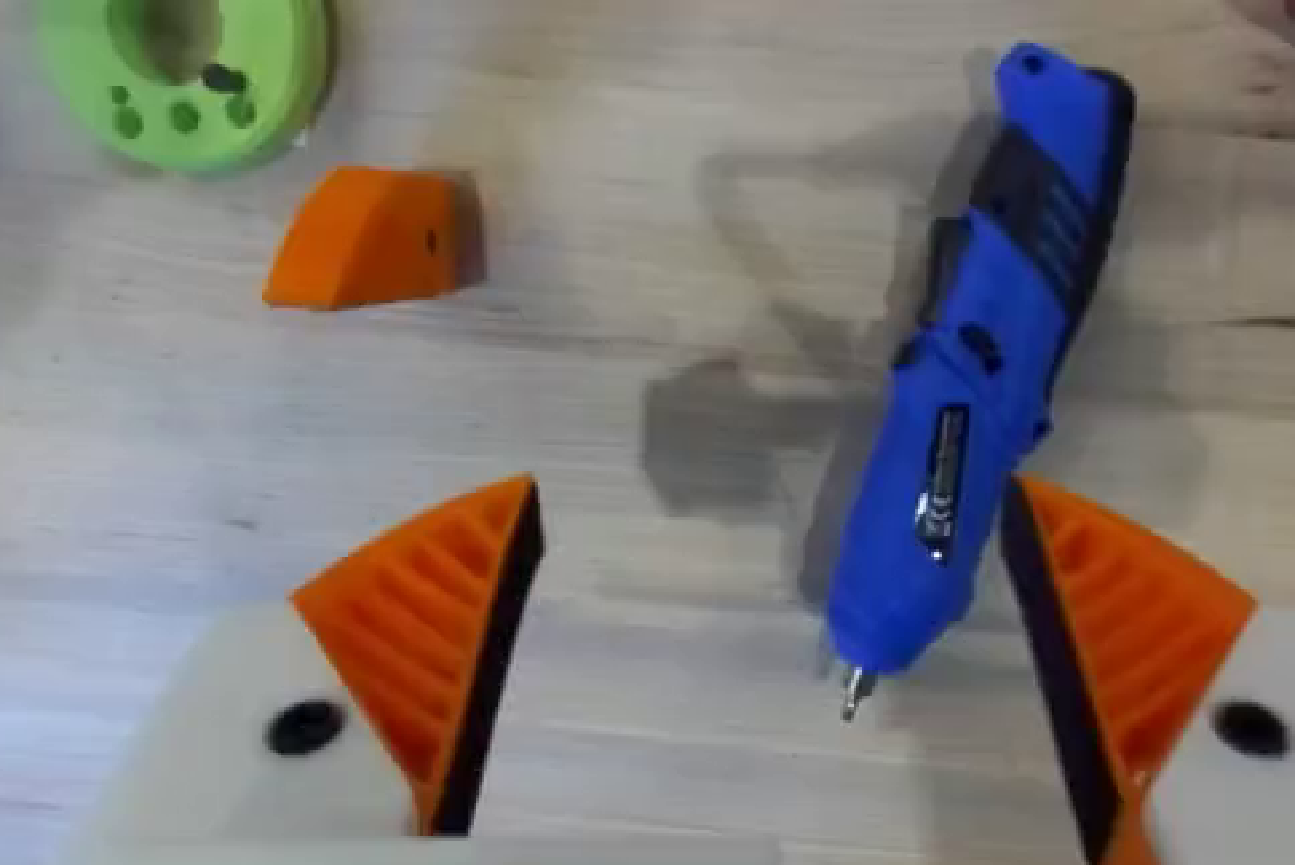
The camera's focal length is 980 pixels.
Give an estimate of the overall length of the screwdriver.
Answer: I make the screwdriver about 199 millimetres.
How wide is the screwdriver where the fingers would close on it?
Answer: I'd put it at 51 millimetres.
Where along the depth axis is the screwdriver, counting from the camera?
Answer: Looks like 305 millimetres.
